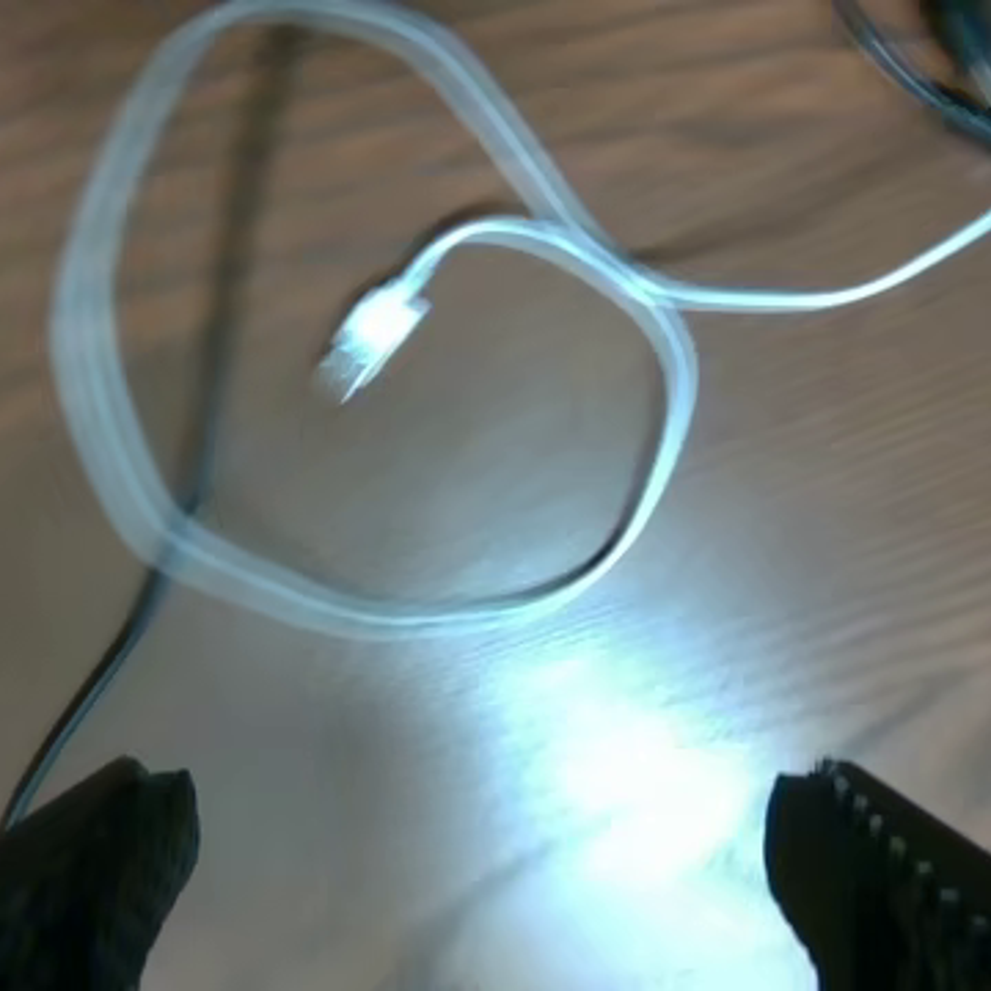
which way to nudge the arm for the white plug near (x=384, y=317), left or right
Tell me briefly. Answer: The lateral correction needed for the white plug near (x=384, y=317) is to the left.
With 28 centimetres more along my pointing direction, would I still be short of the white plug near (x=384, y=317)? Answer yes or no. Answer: no
